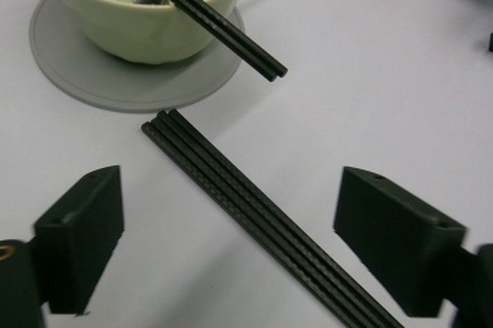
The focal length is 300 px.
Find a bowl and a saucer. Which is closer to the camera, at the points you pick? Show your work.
Bowl: at (147, 33), depth ≈ 15.7 cm
Saucer: at (115, 85), depth ≈ 19.7 cm
Compare the depths: 15.7 < 19.7
Closer to the camera: bowl
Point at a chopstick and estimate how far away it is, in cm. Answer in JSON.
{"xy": [258, 60], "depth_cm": 13.0}
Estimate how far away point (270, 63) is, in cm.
12.8
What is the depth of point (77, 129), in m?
0.185
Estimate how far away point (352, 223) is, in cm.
9.0
